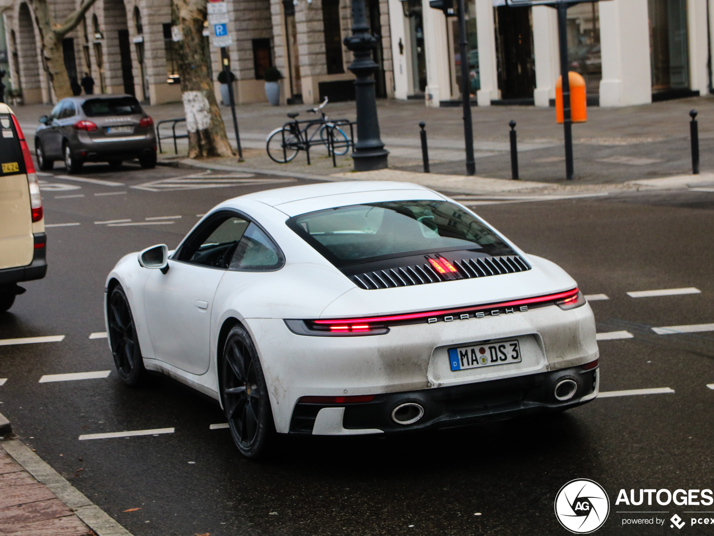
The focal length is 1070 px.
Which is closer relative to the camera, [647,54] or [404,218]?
[404,218]

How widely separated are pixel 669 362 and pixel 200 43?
65.2 feet

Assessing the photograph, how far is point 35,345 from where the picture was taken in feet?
27.2

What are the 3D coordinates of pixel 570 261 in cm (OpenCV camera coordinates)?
(206, -6, 1032)

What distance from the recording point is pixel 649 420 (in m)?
5.49

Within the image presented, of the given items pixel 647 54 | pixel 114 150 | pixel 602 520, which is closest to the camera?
pixel 602 520

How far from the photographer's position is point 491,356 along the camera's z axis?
4.79 m

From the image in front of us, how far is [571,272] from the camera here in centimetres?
978

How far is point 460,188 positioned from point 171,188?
19.5 ft

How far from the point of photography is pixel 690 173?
1632 centimetres

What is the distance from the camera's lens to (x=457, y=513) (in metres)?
4.43

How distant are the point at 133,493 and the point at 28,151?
4967mm

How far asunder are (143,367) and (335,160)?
1608cm

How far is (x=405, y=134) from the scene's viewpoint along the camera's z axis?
2700 cm

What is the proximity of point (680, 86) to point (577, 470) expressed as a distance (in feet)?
88.2

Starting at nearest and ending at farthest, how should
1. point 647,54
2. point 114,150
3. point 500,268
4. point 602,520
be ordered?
1. point 602,520
2. point 500,268
3. point 114,150
4. point 647,54

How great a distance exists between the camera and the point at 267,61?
166 ft

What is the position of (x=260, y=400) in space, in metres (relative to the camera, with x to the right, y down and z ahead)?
(-0.46, 0.63, 5.04)

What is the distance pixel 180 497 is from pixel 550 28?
28.0 m

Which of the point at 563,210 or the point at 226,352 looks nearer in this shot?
the point at 226,352

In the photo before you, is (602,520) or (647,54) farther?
(647,54)

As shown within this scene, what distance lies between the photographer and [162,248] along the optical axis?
254 inches

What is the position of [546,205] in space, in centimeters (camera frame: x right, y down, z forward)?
(258, -85, 1456)
